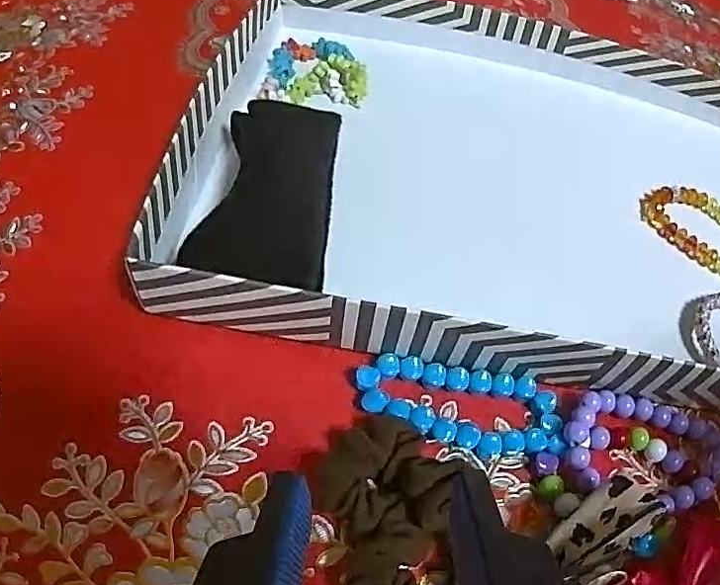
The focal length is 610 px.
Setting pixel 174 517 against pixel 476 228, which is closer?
pixel 174 517

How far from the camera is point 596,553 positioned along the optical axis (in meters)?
0.17

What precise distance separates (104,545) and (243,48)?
0.25m

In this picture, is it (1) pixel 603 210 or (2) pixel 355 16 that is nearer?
(1) pixel 603 210

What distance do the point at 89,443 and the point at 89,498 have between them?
2.2 cm

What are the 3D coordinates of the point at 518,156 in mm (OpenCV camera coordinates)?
(84, -74, 313)

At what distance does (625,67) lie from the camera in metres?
0.35

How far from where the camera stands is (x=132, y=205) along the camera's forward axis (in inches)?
10.89

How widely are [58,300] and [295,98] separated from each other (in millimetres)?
160

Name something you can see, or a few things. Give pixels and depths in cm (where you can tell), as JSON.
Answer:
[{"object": "amber bracelet", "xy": [707, 232]}, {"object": "black pouch", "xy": [273, 203], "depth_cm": 24.0}, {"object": "blue bead bracelet", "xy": [440, 399]}, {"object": "striped tray", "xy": [480, 341], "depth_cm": 21.5}, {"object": "brown scrunchie", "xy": [382, 528], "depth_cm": 18.4}]

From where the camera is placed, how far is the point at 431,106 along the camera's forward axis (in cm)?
33.0

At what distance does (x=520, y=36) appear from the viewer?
1.134ft

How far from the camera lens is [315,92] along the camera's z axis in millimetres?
327

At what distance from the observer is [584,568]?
6.74 inches

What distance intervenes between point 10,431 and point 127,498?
5.8 cm

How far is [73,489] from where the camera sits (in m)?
0.20

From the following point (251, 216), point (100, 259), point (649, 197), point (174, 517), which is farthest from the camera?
point (649, 197)

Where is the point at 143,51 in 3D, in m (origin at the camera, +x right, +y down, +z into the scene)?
(-0.138, -0.155, 0.350)
